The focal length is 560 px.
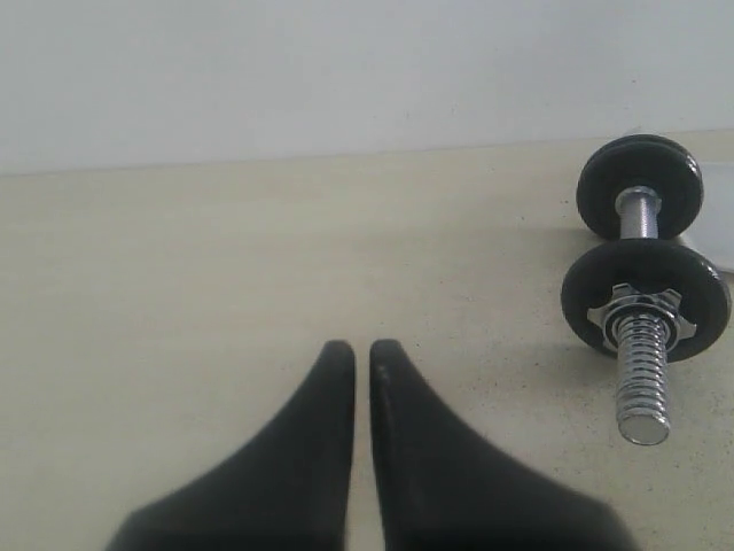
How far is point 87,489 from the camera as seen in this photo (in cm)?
29.9

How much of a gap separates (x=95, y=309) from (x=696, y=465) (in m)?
0.403

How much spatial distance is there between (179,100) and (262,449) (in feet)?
1.965

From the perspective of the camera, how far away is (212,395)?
35.0cm

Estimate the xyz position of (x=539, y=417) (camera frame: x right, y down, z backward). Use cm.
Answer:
(10.0, 9.6, -32.4)

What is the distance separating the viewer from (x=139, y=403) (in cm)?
34.7

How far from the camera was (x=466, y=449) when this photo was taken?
7.9cm

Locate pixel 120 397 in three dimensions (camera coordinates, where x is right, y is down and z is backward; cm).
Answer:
(-15.1, 9.2, -35.2)

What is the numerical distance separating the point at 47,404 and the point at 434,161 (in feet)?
1.427

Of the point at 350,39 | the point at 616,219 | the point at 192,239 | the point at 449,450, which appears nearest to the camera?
the point at 449,450

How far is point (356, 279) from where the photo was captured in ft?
1.465

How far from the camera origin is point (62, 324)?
0.416 metres

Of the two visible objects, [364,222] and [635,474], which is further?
[364,222]

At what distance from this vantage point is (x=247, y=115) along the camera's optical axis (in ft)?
2.065

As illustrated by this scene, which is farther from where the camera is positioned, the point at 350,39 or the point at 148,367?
the point at 350,39

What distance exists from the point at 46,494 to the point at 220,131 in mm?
428

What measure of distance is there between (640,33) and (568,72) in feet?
0.260

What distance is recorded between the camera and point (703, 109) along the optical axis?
653 mm

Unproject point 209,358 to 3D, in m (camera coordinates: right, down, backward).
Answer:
(-0.104, 0.073, -0.378)

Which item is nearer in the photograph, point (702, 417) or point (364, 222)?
point (702, 417)

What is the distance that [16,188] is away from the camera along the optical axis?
0.616 meters

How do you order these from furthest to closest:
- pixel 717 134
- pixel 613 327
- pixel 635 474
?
pixel 717 134
pixel 613 327
pixel 635 474

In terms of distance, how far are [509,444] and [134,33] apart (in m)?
0.524
